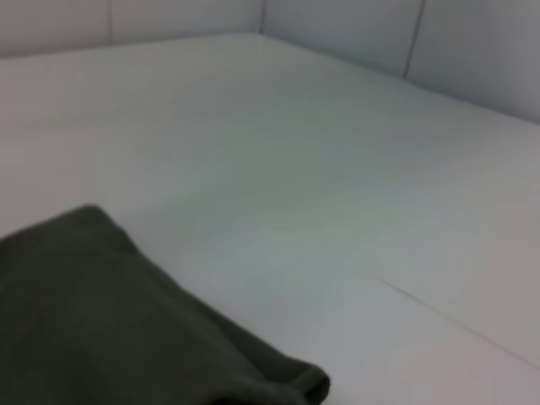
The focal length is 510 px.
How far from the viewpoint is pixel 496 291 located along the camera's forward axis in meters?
0.415

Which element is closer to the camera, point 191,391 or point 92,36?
point 191,391

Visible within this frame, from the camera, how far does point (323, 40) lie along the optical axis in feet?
3.473

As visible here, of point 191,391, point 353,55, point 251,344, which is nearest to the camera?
point 191,391

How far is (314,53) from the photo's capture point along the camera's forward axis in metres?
1.068

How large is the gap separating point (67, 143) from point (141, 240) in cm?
20.6

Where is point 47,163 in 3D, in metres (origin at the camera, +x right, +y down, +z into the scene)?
(-0.222, -0.040, 0.503)

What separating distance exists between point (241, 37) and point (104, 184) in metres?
0.721

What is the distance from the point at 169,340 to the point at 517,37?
746mm

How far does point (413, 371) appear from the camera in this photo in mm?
324

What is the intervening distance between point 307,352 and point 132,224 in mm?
189

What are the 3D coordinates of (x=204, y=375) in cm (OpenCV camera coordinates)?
(-3.9, 9.6, 28.6)

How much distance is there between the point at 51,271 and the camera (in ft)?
1.182

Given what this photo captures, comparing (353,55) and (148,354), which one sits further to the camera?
(353,55)

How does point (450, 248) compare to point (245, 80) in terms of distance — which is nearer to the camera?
point (450, 248)

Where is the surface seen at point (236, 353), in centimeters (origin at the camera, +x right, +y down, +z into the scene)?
(-2.3, 9.0, 30.9)

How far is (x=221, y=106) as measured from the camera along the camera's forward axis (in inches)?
28.27

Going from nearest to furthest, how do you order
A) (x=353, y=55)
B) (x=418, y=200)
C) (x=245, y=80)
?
(x=418, y=200), (x=245, y=80), (x=353, y=55)

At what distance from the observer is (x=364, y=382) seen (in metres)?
0.310

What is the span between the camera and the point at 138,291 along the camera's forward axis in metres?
0.342

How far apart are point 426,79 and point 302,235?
59.5cm

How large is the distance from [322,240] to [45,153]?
295mm

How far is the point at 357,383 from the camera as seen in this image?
0.309 m
